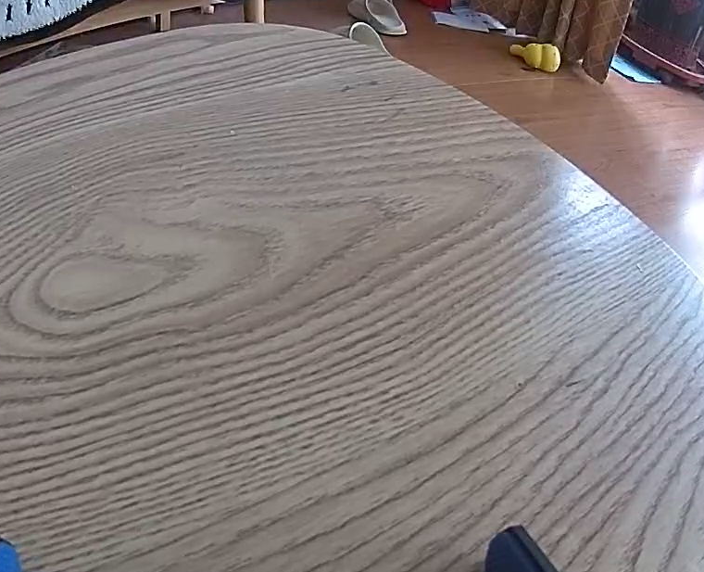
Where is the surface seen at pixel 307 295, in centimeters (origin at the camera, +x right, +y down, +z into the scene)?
(-1.3, 0.3, 16.3)

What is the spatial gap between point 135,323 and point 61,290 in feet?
0.095

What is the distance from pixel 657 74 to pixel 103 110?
223.5cm

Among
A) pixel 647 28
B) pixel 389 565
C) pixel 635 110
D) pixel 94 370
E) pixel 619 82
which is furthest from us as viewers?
pixel 647 28

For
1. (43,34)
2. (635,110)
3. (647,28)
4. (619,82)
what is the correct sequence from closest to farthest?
1. (43,34)
2. (635,110)
3. (619,82)
4. (647,28)

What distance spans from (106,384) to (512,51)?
1.791m

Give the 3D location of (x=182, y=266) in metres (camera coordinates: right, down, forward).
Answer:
(-0.051, -0.007, 0.166)

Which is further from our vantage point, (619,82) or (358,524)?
(619,82)

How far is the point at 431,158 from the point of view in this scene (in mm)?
227

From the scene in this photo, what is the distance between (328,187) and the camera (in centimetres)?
20.3

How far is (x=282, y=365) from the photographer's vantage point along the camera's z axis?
0.144 meters

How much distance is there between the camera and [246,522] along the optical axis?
113mm

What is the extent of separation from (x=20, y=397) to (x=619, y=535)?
0.158 m

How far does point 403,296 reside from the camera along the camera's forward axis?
0.168 m

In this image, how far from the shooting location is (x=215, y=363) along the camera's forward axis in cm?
14.2

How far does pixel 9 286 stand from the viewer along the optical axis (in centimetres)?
15.3

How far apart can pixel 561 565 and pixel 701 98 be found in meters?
2.365

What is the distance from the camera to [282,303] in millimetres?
160

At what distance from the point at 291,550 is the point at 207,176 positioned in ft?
0.453

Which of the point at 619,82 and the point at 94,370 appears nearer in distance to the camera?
the point at 94,370

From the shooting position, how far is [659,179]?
4.053ft

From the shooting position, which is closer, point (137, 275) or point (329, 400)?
point (329, 400)

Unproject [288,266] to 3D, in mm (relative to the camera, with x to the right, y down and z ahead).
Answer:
(-19, -6, 171)
